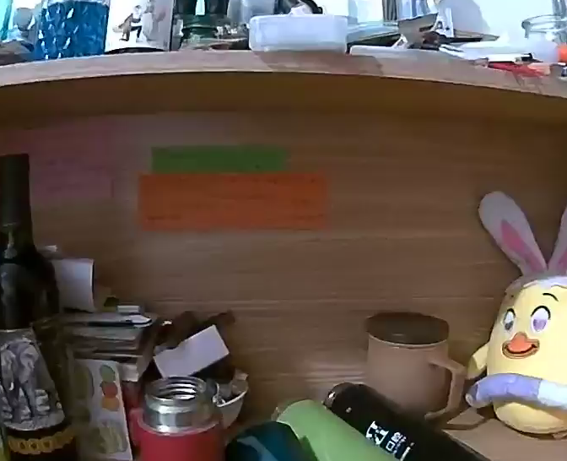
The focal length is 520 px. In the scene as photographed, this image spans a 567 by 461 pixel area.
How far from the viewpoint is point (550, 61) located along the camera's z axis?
15.62 inches

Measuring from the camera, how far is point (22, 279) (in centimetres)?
37.7

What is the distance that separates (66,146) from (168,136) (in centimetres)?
11.8

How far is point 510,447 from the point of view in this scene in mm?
478

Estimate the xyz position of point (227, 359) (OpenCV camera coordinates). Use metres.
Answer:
(-0.062, 0.139, 0.554)

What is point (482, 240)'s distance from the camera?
1.973ft

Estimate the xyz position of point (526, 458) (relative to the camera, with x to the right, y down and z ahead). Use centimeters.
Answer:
(25.2, 22.9, 45.6)

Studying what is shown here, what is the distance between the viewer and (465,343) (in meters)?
0.61

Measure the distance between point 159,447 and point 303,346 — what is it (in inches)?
11.65

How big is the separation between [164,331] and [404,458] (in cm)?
26.8

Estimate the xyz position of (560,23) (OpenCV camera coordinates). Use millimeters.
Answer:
(301, -250, 498)

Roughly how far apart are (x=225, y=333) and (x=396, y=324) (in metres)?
0.19

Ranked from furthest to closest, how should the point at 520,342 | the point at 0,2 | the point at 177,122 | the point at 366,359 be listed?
the point at 366,359 → the point at 177,122 → the point at 520,342 → the point at 0,2

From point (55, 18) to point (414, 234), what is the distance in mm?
443

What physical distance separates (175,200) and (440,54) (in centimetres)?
32.7

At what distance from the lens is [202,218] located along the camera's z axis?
0.57 metres

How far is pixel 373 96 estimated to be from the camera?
0.45m

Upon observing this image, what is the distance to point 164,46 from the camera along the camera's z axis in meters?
0.38

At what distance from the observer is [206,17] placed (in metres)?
0.42

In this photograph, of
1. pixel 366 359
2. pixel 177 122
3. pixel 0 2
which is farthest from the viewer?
pixel 366 359

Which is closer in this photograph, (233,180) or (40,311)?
(40,311)

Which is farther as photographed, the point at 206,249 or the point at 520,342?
the point at 206,249
